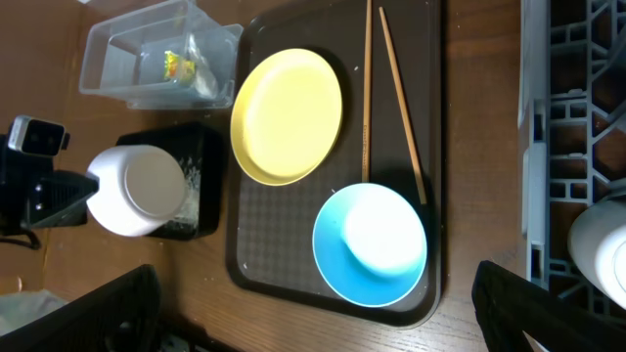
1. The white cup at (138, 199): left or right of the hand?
Left, as far as I can tell.
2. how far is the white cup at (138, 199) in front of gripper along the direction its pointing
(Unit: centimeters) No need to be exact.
About 24 cm along the axis.
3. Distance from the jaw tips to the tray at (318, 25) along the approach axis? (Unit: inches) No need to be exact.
16 in forward.
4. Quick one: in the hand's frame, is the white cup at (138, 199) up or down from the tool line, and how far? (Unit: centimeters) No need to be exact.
The gripper should go 10 cm down.
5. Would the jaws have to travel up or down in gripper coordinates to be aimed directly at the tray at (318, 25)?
It's up.
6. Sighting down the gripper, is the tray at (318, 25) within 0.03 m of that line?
No
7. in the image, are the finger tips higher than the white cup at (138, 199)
No.
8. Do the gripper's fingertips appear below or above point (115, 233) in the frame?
In the frame, the gripper's fingertips are below point (115, 233).
